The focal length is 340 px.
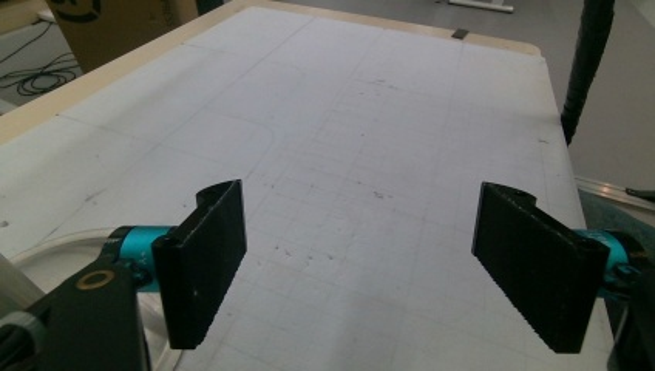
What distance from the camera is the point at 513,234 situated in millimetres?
86

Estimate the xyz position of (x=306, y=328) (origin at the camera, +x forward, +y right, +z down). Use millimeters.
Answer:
(198, -11, 85)

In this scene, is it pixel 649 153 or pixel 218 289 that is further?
pixel 649 153

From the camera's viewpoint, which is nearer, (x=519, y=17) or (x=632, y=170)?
(x=632, y=170)

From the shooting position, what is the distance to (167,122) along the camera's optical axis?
343mm

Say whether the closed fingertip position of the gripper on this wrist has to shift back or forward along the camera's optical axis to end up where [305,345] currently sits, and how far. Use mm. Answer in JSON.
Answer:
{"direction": "forward", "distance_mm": 78}

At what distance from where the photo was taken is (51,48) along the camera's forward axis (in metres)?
1.846

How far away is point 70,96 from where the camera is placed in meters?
0.382

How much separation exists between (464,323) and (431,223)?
80 millimetres

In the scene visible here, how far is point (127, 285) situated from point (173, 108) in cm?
34.3

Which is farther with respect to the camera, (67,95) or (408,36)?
(408,36)

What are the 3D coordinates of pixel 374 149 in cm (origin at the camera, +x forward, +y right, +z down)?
(32.7, 4.7, -3.4)

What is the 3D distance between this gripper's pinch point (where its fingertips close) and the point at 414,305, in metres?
0.129

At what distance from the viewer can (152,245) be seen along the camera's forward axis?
68 millimetres

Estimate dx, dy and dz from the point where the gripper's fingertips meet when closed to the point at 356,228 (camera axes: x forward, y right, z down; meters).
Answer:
(0.143, 0.012, 0.026)

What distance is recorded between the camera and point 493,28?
2.526m

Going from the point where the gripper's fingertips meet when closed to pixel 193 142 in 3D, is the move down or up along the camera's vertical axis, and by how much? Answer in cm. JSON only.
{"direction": "up", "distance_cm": 4.7}

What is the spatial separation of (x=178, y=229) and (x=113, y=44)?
66.48 inches

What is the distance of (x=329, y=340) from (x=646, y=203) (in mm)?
1513

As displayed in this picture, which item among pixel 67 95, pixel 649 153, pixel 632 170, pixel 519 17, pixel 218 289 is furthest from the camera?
pixel 519 17

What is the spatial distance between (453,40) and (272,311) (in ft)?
1.713

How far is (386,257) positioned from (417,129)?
0.171 m

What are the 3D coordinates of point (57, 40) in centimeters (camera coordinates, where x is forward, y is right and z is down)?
(191.3, -154.6, -82.8)

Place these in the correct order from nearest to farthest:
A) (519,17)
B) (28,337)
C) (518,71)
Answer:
(28,337)
(518,71)
(519,17)

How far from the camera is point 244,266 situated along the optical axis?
0.743ft

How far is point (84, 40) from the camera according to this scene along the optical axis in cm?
140.0

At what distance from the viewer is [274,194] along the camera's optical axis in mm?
277
